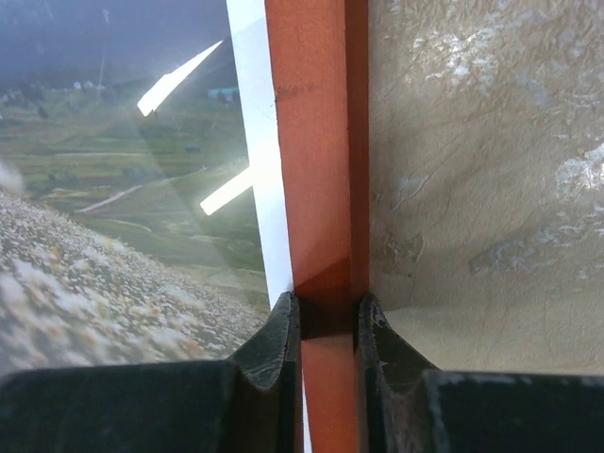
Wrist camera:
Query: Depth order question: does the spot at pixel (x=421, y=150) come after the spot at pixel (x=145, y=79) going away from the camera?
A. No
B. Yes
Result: A
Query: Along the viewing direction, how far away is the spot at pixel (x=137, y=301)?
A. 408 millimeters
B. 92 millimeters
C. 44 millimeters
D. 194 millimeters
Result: D
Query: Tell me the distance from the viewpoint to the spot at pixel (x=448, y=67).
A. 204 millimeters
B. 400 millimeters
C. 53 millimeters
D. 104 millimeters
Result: D
